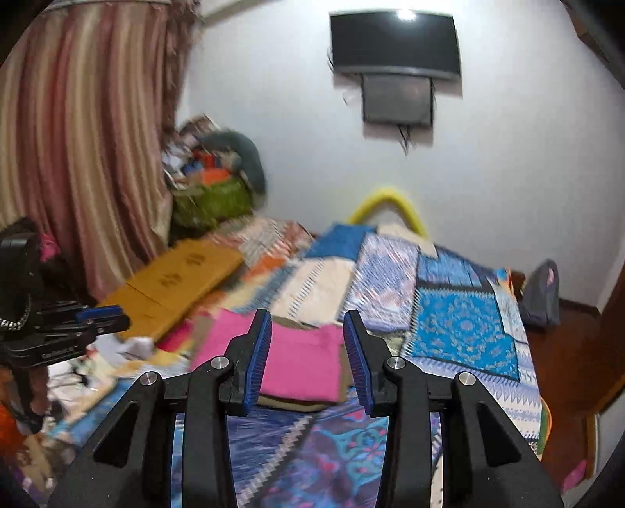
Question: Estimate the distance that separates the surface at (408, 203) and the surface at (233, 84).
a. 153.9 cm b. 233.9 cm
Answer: a

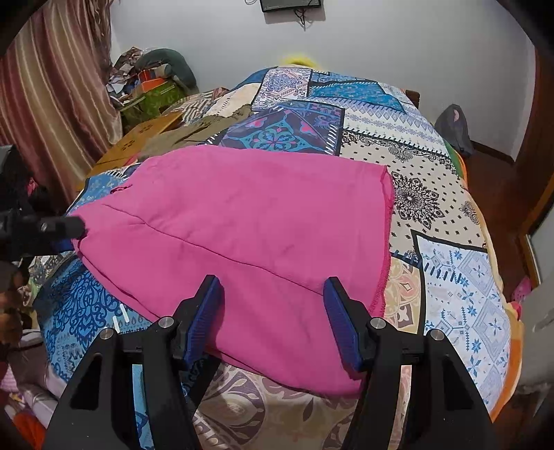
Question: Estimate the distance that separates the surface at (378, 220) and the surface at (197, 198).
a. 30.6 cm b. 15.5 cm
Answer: b

